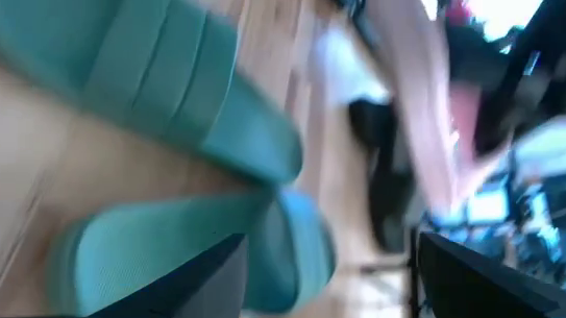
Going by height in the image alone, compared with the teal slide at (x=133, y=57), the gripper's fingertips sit lower.
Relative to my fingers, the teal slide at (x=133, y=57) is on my left.
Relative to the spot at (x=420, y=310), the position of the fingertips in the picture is higher.
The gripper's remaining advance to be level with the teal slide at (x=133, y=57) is 4 in.
